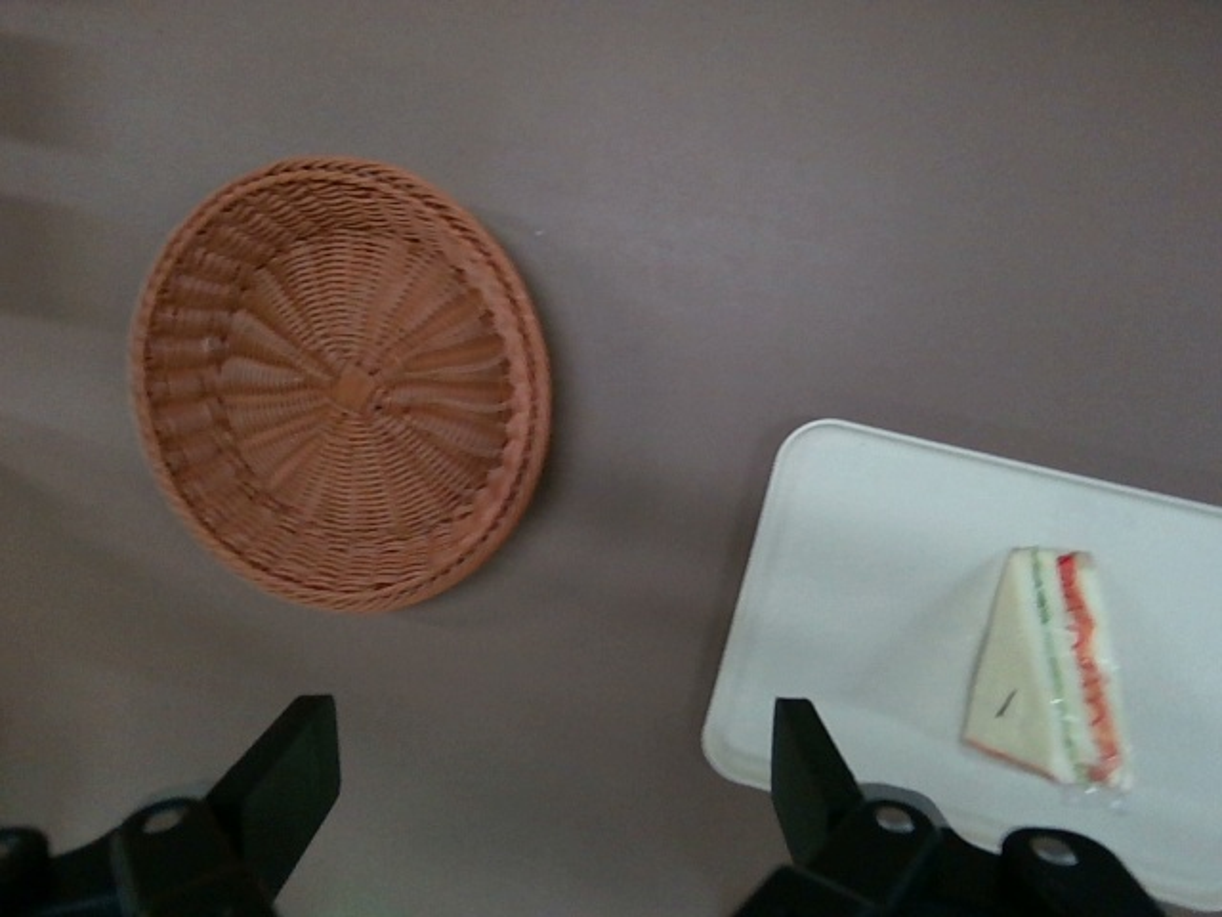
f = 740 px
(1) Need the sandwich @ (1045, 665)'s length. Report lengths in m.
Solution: 0.139 meters
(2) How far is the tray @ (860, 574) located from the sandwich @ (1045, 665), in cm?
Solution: 12.1 centimeters
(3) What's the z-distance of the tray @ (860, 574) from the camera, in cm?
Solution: 49.8 centimeters
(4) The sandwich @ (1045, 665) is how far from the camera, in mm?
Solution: 456 millimeters
